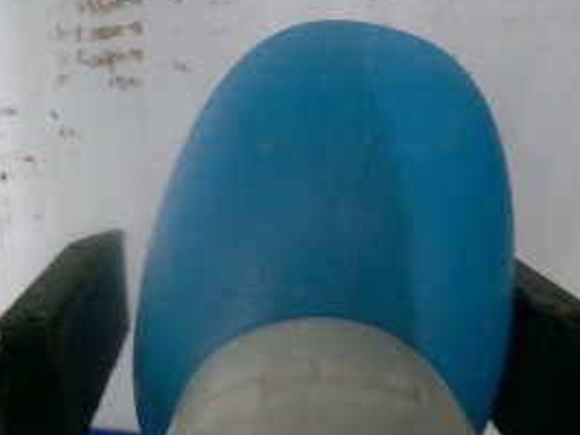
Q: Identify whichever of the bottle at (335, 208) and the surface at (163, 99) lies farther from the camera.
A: That's the surface at (163, 99).
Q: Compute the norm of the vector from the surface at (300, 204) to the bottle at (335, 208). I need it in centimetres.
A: About 0.5 centimetres apart.
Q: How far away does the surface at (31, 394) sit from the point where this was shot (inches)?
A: It's 2.8 inches away.
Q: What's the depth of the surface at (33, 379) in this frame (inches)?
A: It's 2.7 inches away.
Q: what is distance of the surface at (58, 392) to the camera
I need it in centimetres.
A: Depth: 7.1 centimetres.
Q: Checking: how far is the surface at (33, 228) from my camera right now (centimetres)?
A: Its depth is about 23.6 centimetres.
